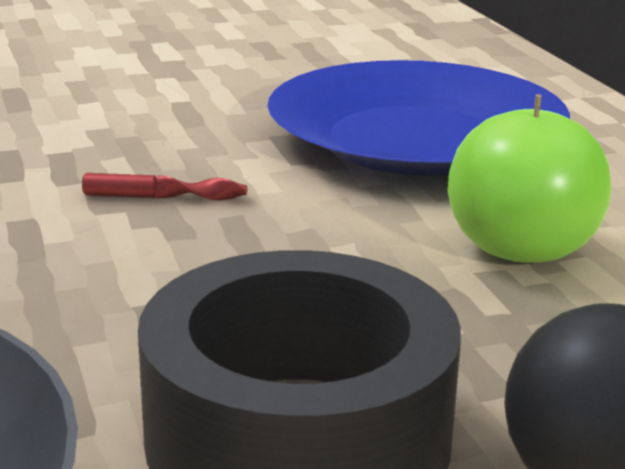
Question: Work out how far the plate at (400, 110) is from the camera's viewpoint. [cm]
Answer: approximately 71.6 cm

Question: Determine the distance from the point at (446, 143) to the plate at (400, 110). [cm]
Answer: approximately 6.0 cm

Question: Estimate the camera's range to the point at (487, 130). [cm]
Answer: approximately 52.1 cm

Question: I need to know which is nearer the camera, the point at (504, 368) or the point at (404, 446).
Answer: the point at (404, 446)

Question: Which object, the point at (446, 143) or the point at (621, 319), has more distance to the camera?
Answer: the point at (446, 143)

